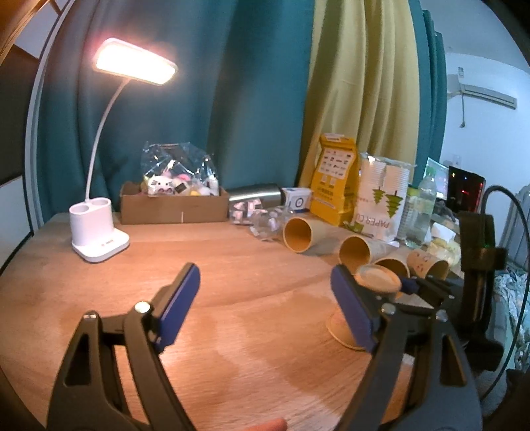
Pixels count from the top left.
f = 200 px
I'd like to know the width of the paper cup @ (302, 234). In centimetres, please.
~8.6 cm
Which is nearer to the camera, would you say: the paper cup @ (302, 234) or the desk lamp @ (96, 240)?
The desk lamp
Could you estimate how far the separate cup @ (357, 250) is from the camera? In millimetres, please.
~359 mm
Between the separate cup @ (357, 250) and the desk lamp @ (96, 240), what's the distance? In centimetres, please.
~47.7 cm
